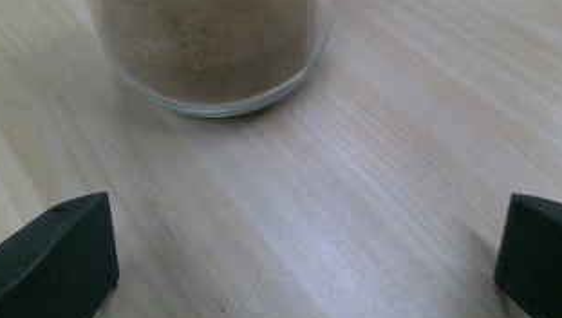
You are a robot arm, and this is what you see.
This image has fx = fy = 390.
The spot at pixel (199,60) is how far from the camera?
11.1cm.
The jar at (214,38) is how far from the camera?
10.6cm.
The spot at pixel (553,105) is how far from the camera?
13.7cm.
